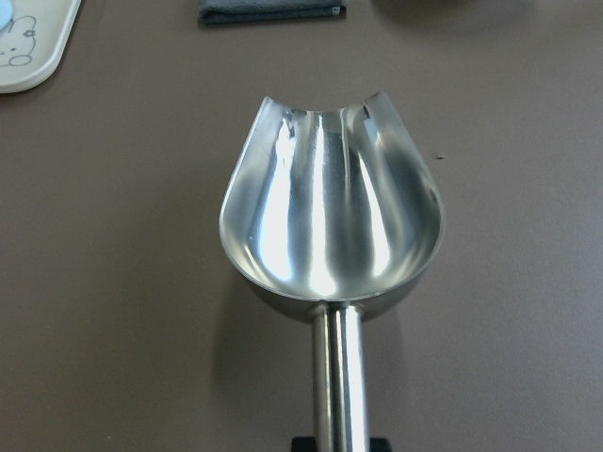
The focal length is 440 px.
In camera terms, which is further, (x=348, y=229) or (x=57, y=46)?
(x=57, y=46)

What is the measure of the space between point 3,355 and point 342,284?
192 mm

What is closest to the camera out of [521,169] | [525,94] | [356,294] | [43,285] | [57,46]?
[356,294]

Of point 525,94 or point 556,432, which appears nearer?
point 556,432

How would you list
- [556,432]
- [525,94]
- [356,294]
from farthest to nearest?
[525,94]
[556,432]
[356,294]

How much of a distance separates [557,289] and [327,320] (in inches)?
6.28

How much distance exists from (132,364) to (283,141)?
5.48 inches

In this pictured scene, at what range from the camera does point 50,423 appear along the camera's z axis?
0.704 feet

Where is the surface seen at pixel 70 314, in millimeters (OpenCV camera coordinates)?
(-129, 50, 242)

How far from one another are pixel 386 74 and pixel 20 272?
0.903 ft

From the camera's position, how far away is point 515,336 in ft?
0.739

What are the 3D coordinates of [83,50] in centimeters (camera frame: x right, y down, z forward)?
(-17.6, -14.0, 34.9)

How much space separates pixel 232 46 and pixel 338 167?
198 mm

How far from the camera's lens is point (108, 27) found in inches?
14.23

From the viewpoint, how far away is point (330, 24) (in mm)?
352

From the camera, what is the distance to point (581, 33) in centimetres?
33.5

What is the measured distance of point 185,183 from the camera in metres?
0.282

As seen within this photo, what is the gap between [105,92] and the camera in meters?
0.324

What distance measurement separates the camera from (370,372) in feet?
0.721

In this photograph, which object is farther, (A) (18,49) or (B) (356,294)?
(A) (18,49)

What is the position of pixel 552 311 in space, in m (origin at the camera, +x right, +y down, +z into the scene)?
(0.133, 0.046, 0.231)

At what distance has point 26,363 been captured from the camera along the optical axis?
0.229 meters

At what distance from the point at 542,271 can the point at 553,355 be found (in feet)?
0.152
